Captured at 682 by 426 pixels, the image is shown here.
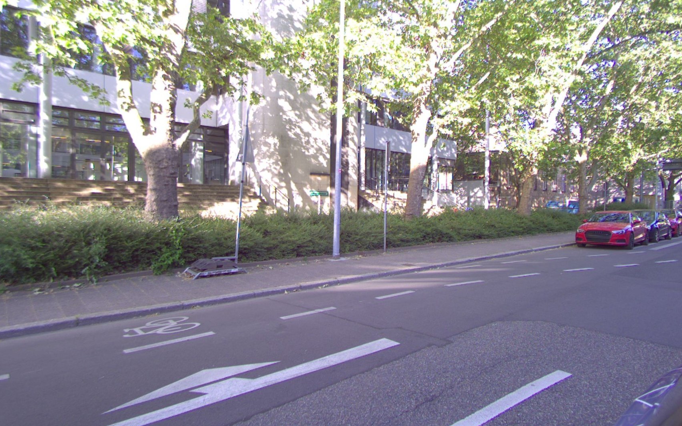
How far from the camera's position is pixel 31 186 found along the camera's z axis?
12.7 meters

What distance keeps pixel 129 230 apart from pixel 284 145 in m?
12.2

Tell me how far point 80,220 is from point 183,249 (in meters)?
1.89

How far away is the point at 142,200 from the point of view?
7973 millimetres

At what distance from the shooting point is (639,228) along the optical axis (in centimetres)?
1562

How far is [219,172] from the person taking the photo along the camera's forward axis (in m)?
24.3

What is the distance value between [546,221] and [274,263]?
1570cm

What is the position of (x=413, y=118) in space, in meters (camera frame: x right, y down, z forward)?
(2.52, -3.18, 13.84)

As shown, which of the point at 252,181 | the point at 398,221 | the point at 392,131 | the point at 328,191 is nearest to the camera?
the point at 398,221

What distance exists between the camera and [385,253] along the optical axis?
11583 millimetres

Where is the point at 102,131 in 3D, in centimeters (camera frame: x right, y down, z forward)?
(-1124, -368, 1829)

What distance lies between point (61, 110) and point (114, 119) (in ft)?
8.78

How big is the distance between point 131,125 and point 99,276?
325 cm

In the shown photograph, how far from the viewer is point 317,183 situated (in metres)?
20.5

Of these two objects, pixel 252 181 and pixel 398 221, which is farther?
pixel 252 181

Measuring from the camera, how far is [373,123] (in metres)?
30.1

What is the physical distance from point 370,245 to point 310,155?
9535mm

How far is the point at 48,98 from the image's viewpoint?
54.6 ft

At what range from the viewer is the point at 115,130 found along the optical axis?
86.7ft

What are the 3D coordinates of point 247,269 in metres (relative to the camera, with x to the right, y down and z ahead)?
(-2.03, 1.18, 8.65)

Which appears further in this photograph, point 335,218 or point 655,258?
point 655,258

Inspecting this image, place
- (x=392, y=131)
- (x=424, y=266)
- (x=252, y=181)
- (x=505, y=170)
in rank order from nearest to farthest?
(x=424, y=266)
(x=252, y=181)
(x=392, y=131)
(x=505, y=170)

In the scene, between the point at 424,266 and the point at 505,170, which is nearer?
the point at 424,266
